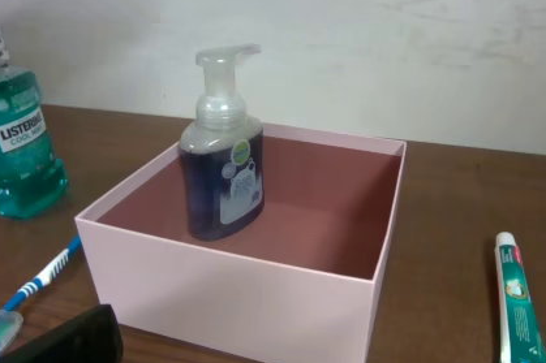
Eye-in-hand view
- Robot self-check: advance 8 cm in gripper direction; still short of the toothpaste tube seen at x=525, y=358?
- yes
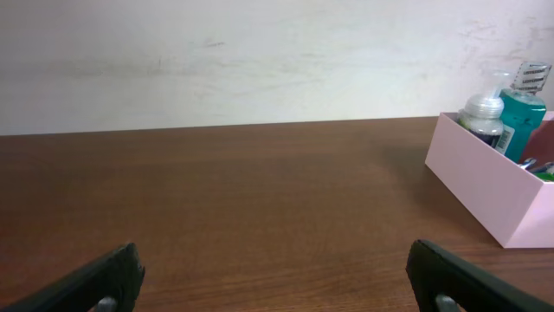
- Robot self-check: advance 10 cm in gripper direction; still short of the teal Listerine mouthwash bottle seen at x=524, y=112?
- yes
